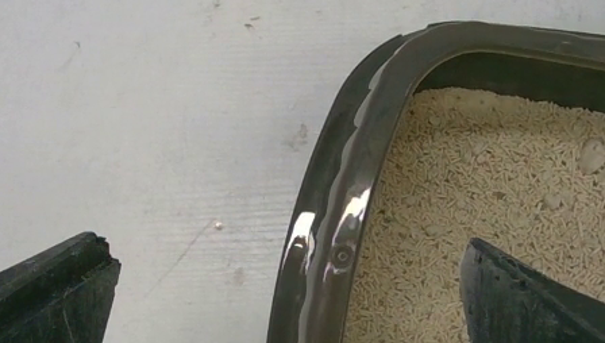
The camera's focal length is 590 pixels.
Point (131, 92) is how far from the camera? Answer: about 14.7 inches
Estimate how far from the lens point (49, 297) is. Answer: about 4.4 inches
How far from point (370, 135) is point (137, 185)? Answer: about 7.2 inches
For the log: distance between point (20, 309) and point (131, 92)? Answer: about 11.4 inches
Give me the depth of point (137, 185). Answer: about 14.2 inches
